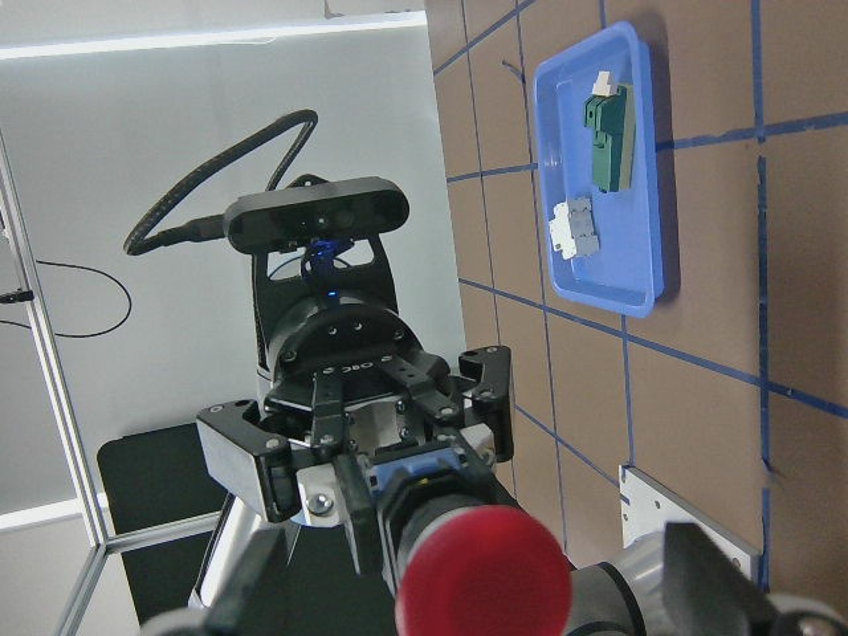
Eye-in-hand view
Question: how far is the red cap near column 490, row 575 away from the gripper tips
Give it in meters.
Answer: About 0.03 meters

